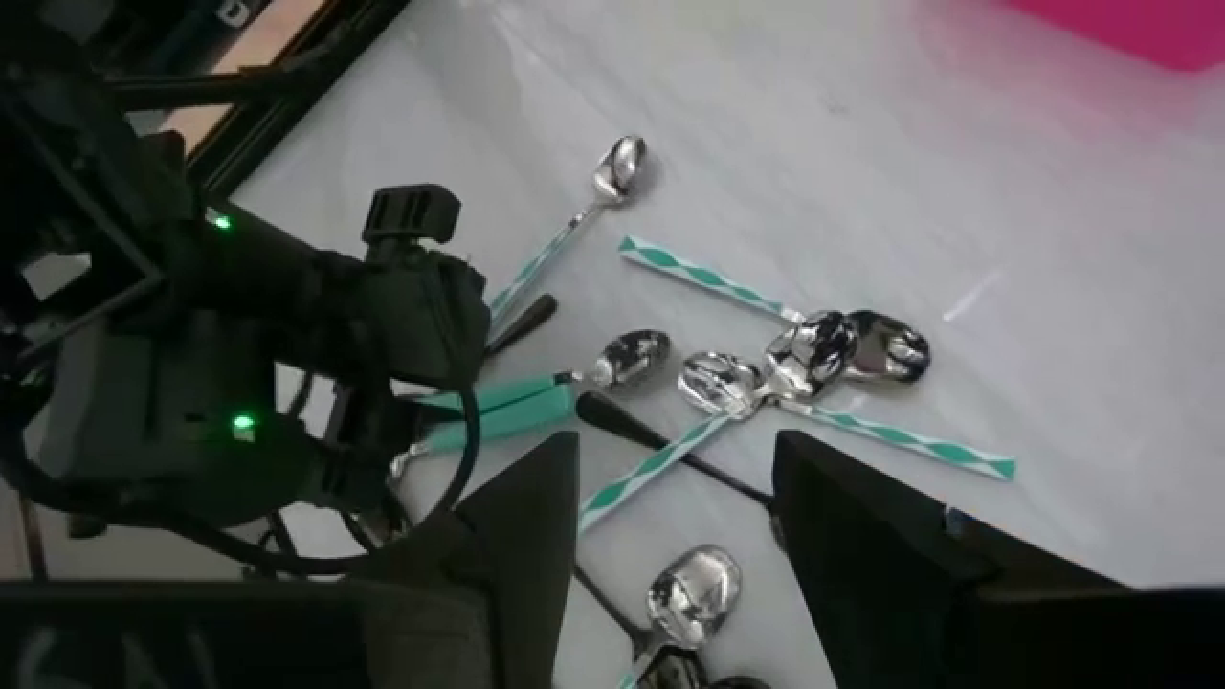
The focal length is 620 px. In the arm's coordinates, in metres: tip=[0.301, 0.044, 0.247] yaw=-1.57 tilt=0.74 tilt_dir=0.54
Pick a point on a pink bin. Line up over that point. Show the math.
Pink bin: pixel (1168, 29)
Where the gripper would land: (836, 492)
Gap right in the image ≈ 0.177 m
Gap up in the image ≈ 0.223 m
Image right, in the arm's axes = (cos(yaw), sin(yaw)) = (cos(-1.57), sin(-1.57)) = (0.001, -1.000)
Image up, in the arm's axes = (-sin(yaw), cos(yaw)) = (1.000, 0.001)
Move = gap right × image right + gap up × image up = 0.177 × (0.001, -1.000) + 0.223 × (1.000, 0.001) = (0.223, -0.177) m
Target = tip + move = (0.301, 0.044) + (0.223, -0.177) = (0.524, -0.133) m
Distance to move = √(0.223² + (-0.177)²) = 0.285 m
Lined up to begin with (within 0.02 m)? 0.285 ≥ 0.02, so no
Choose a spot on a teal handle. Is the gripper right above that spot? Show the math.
Teal handle: pixel (640, 251)
Where the gripper would land: (836, 492)
Gap right in the image ≈ -0.109 m
Gap up in the image ≈ 0.155 m
Image right, in the arm's axes = (cos(yaw), sin(yaw)) = (cos(-1.57), sin(-1.57)) = (0.001, -1.000)
Image up, in the arm's axes = (-sin(yaw), cos(yaw)) = (1.000, 0.001)
Move = gap right × image right + gap up × image up = -0.109 × (0.001, -1.000) + 0.155 × (1.000, 0.001) = (0.155, 0.109) m
Target = tip + move = (0.301, 0.044) + (0.155, 0.109) = (0.456, 0.153) m
Distance to move = √(0.155² + 0.109²) = 0.189 m
Lined up (within 0.02 m)? 0.189 ≥ 0.02, so no
